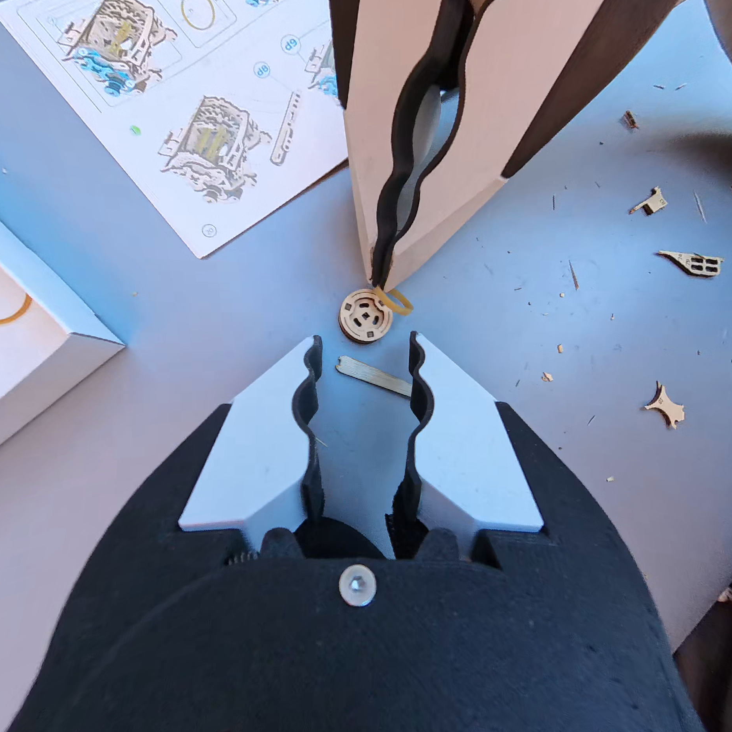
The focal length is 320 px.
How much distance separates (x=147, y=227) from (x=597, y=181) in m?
0.254

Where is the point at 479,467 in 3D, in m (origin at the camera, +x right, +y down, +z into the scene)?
(0.027, 0.024, 0.074)

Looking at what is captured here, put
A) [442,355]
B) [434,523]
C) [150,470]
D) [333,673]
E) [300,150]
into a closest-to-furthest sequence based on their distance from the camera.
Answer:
[333,673] → [434,523] → [442,355] → [150,470] → [300,150]

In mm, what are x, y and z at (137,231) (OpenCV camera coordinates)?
(-105, -62, 146)

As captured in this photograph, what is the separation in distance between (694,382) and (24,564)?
1.163ft

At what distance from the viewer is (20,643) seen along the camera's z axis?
0.412 feet

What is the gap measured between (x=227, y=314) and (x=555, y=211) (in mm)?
194

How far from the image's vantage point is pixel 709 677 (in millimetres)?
173

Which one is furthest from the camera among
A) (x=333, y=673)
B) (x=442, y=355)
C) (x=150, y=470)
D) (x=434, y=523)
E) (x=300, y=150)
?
(x=300, y=150)

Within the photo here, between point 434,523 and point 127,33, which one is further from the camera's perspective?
point 127,33

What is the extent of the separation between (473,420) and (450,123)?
175 mm

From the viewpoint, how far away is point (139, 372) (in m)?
0.141

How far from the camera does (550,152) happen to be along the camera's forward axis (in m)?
0.190

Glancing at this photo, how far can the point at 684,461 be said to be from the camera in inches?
7.41

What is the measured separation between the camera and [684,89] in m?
0.212

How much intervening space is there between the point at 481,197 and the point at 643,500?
19.7cm

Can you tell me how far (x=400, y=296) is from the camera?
0.541 feet

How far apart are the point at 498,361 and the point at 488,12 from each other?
13.4cm

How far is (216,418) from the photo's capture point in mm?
88

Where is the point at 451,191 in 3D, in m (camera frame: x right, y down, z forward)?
(0.028, -0.058, 0.105)

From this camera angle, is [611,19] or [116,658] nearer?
[116,658]

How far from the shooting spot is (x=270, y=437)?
3.24 inches
